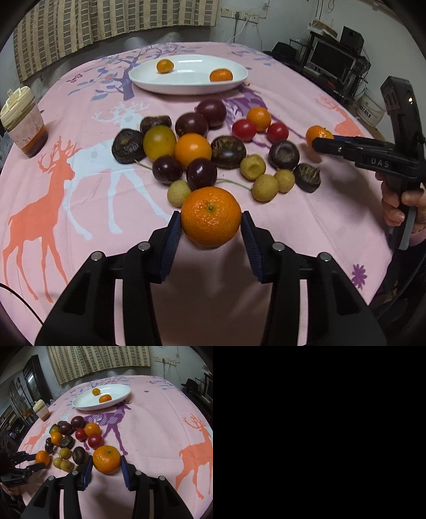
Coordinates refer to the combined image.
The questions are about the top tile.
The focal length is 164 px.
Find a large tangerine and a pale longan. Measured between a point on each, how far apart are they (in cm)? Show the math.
Large tangerine: at (211, 216), depth ≈ 10.8 cm
Pale longan: at (178, 196), depth ≈ 13.6 cm
Offset across the image ≈ 2.9 cm
Depth offset = 13.6 - 10.8 = 2.8 cm
Straight-line distance = sqrt(offset across the image^2 + depth offset^2) = sqrt(2.9^2 + 2.8^2) = 4.0 cm
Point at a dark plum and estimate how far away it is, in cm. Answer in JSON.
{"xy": [201, 173], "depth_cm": 13.3}
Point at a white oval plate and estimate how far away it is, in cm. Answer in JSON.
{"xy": [239, 80], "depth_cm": 25.0}
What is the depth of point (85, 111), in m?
0.23
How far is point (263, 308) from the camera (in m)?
0.10
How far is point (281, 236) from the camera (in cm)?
13.5
